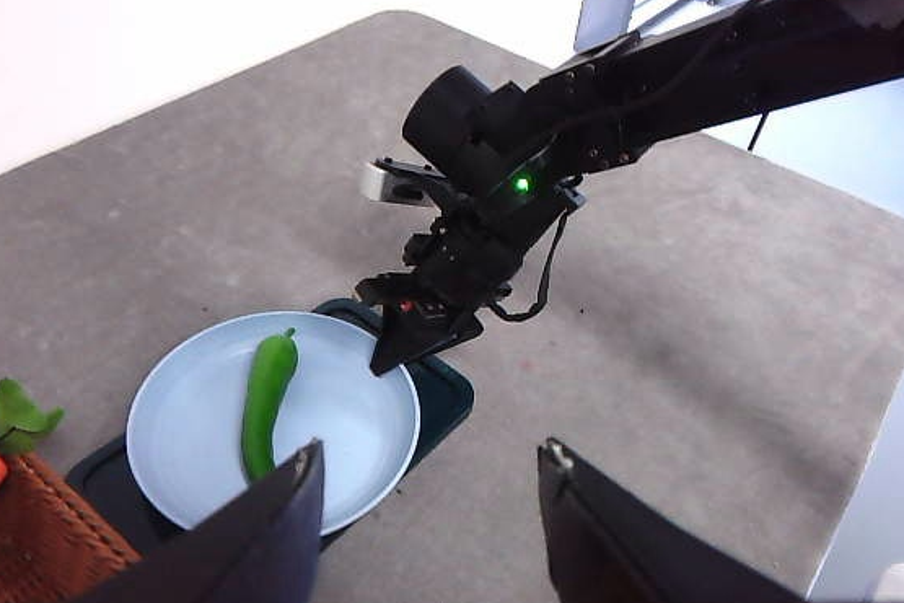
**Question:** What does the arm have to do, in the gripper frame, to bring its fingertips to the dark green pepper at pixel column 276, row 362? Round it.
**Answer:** Left by 12cm, then down by 16cm, then forward by 39cm.

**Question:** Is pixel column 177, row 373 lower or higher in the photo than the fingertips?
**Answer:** Higher.

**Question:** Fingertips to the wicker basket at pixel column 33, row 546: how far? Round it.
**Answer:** 41cm.

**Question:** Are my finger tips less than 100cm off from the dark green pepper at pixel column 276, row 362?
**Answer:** Yes.

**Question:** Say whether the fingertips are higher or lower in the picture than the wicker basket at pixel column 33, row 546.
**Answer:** Higher.

